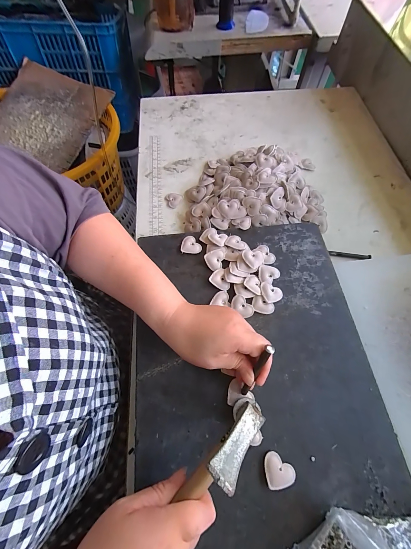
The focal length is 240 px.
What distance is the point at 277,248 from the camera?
386 millimetres

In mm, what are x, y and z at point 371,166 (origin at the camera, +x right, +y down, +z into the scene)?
(333, -217, 487)

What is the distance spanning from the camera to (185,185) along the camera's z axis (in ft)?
1.570

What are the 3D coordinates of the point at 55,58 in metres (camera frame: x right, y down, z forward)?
(-0.523, -0.753, 0.844)

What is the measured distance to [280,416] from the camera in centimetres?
28.7

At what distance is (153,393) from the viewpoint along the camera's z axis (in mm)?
297

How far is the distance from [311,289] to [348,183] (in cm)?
26.0

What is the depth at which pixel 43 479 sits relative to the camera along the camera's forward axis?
0.583ft

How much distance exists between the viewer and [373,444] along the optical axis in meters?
0.275

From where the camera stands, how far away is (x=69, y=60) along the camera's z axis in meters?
0.848

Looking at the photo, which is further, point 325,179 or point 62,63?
point 62,63

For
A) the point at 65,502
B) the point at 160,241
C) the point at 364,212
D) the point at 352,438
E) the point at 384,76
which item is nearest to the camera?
the point at 65,502

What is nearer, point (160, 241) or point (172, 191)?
point (160, 241)

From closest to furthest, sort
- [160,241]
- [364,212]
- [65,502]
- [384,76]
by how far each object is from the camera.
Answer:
1. [65,502]
2. [160,241]
3. [364,212]
4. [384,76]

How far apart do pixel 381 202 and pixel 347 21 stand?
20.69 inches

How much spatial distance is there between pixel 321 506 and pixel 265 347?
0.582ft

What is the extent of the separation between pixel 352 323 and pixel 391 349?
0.180 ft

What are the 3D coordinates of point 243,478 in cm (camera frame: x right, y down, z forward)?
(4.1, 22.1, 26.2)

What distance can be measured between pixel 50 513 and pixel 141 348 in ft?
0.530

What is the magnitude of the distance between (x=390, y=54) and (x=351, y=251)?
1.392 ft

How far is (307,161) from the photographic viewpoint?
1.632 ft

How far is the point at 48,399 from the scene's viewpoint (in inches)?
7.01

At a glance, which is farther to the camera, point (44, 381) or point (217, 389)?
point (217, 389)
